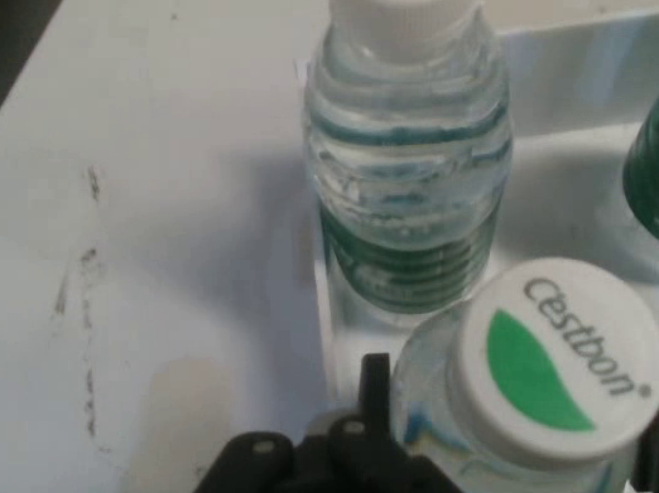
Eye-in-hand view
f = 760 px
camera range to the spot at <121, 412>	31.5 centimeters
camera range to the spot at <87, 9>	39.8 centimeters
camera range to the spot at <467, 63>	17.5 centimeters
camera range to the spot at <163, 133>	36.5 centimeters
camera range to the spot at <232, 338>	32.2 centimeters
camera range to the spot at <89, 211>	35.3 centimeters
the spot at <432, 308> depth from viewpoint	27.9 centimeters
